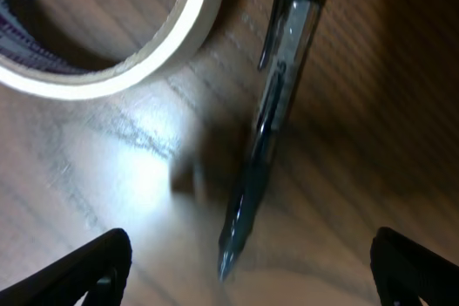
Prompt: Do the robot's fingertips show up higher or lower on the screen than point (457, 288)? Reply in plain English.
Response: The robot's fingertips are higher in the camera image.

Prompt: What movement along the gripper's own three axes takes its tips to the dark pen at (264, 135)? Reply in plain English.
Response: 0.6cm to the right, 3.1cm up and 2.8cm forward, relative to the hand.

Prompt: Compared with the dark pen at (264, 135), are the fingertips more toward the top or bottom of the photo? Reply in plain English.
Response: The fingertips are closer to the bottom edge than the dark pen at (264, 135).

